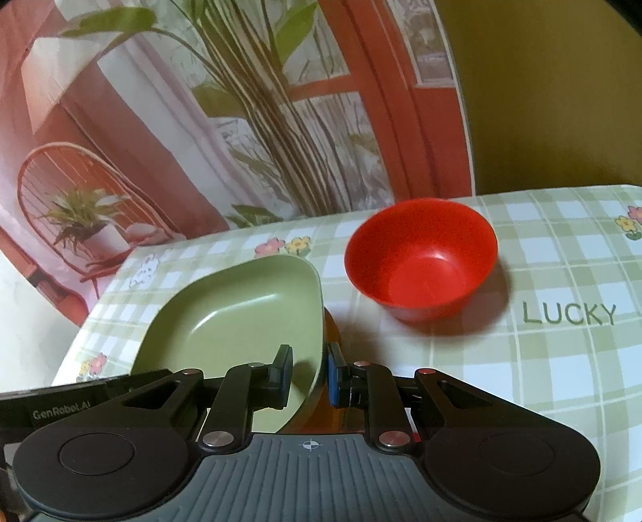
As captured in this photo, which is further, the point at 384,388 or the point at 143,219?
the point at 143,219

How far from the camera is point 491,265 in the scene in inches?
6.73

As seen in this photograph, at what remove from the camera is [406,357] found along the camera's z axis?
0.682 ft

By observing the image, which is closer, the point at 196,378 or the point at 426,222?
the point at 196,378

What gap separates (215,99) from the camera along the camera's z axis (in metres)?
0.311

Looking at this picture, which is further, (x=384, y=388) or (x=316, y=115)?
(x=316, y=115)

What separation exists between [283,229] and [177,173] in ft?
0.658

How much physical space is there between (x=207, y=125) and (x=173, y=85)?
0.075 metres

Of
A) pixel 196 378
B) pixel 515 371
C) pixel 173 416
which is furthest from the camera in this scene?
pixel 515 371

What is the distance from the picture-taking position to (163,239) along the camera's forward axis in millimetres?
570

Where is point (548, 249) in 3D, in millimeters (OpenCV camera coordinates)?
(223, -29, 209)

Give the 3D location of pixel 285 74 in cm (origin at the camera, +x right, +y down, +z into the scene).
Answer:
(-2.4, -22.7, 27.4)

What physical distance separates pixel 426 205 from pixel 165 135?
0.357m

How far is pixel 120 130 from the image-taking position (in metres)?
0.346

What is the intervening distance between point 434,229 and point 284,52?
24.0 centimetres

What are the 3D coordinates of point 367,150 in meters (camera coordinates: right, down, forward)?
(0.072, -0.156, 0.330)

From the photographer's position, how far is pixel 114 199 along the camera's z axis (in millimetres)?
473

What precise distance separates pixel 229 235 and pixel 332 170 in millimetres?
186

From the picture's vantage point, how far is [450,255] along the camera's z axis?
24.2 cm

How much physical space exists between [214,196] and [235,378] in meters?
0.423

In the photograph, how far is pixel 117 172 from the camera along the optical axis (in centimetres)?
41.4

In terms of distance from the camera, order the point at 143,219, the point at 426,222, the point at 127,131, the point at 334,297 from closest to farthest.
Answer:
the point at 426,222 < the point at 334,297 < the point at 127,131 < the point at 143,219

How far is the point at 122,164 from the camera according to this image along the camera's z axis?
40.3 centimetres
